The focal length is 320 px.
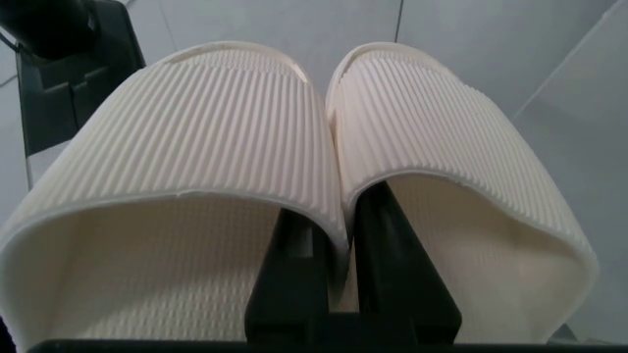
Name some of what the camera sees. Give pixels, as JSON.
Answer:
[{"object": "white slippers", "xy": [226, 147]}]

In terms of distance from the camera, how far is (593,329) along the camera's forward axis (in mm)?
290

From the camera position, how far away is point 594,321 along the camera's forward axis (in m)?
0.287
